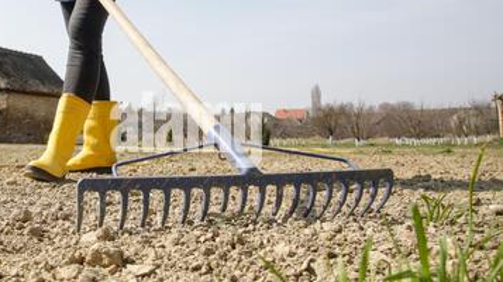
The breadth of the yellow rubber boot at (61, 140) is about 0.09m.
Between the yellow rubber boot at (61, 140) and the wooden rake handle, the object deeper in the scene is the yellow rubber boot.
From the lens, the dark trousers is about 2.15m away.
